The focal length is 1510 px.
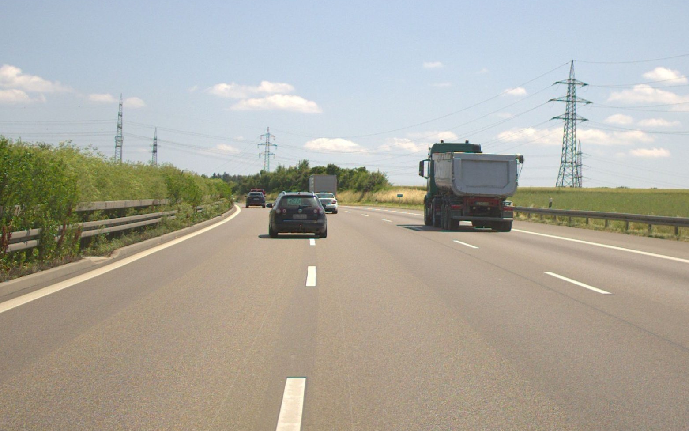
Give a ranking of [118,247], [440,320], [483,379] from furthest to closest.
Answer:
[118,247] > [440,320] > [483,379]

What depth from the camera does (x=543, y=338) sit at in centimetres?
1612

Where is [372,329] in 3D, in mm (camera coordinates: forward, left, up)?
(16984, -313, -1273)

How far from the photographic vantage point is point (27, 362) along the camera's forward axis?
13665 millimetres

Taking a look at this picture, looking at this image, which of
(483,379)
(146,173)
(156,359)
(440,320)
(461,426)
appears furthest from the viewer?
(146,173)

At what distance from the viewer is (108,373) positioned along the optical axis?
42.3 feet

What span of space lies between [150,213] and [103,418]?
35.0 meters

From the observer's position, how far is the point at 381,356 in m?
14.3

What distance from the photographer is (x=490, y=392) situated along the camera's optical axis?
11.7m

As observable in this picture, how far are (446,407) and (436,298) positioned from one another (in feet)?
35.7

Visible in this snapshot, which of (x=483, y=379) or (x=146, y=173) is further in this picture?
(x=146, y=173)

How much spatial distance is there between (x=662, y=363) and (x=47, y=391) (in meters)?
5.64

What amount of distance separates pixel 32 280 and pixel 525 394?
1305cm

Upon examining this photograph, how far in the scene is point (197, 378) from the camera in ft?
41.5

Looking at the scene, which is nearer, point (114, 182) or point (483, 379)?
point (483, 379)

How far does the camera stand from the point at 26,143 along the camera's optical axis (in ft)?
93.7

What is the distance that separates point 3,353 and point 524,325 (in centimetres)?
611

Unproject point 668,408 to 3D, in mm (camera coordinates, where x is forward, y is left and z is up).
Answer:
(11001, -2364, -1397)

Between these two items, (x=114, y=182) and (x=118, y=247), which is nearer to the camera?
(x=118, y=247)

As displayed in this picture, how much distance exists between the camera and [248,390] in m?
11.9

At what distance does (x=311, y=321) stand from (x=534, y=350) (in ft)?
12.5

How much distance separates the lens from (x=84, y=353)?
14.4 meters

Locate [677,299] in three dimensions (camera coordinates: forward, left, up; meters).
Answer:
(22.05, -4.88, -1.22)
